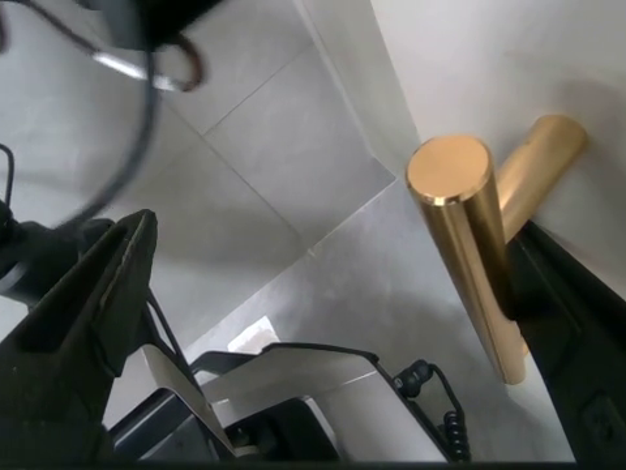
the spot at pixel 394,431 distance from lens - 24.0 inches
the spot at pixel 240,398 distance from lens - 25.9 inches
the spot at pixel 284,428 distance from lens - 24.6 inches
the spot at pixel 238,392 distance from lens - 26.2 inches
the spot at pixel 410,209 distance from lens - 42.9 inches
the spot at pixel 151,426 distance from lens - 16.7 inches
